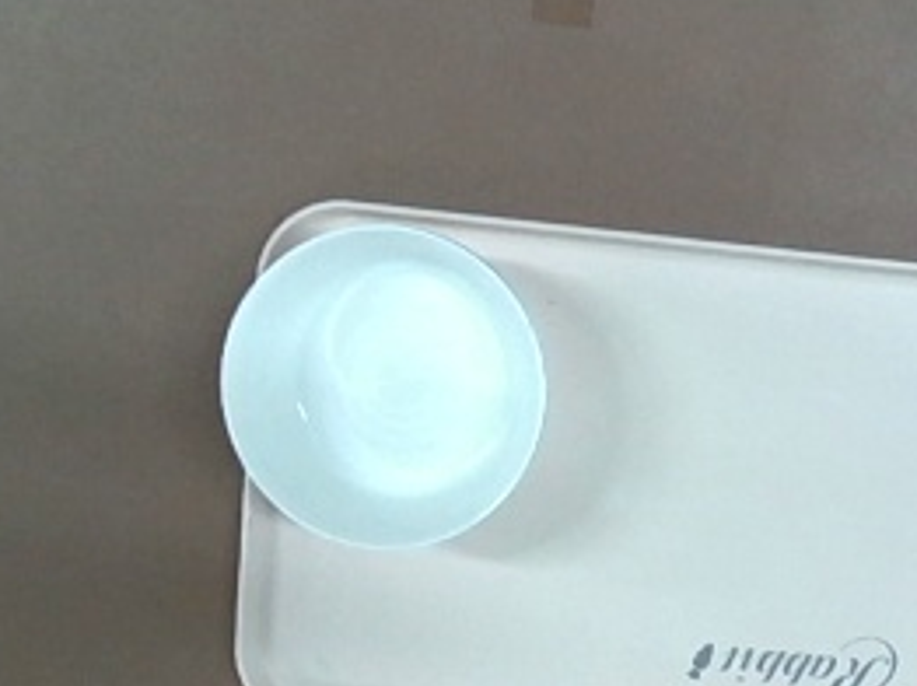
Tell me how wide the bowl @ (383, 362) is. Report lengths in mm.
Roughly 119 millimetres.
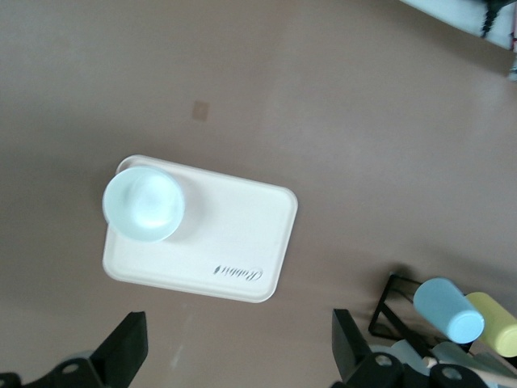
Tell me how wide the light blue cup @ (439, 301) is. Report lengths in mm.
Roughly 65 millimetres.
